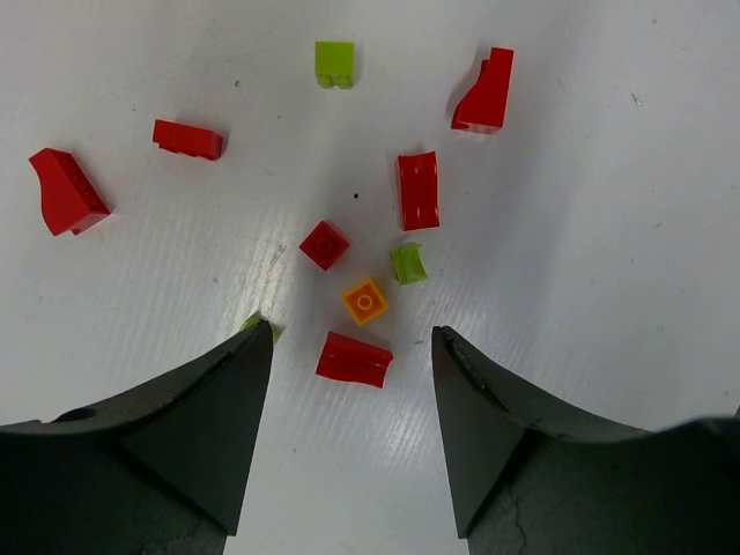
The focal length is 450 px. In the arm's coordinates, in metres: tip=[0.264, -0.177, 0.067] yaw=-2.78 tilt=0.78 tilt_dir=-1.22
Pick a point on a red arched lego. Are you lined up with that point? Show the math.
Red arched lego: at (73, 207)
Going straight down, the gripper lands at: (355, 307)
Offset right in the image ~ -0.119 m
Offset up in the image ~ 0.043 m
Image right, in the arm's axes = (cos(yaw), sin(yaw)) = (cos(-2.78), sin(-2.78)) = (-0.935, -0.354)
Image up, in the arm's axes = (-sin(yaw), cos(yaw)) = (0.354, -0.935)
Move = offset right * image right + offset up * image up = -0.119 * (-0.935, -0.354) + 0.043 * (0.354, -0.935) = (0.126, 0.002) m
New position = tip + move = (0.264, -0.177) + (0.126, 0.002) = (0.390, -0.175) m
Distance to move = sqrt(0.126**2 + 0.002**2) = 0.126 m
Lined up (within 0.02 m)? 0.126 >= 0.02, so no
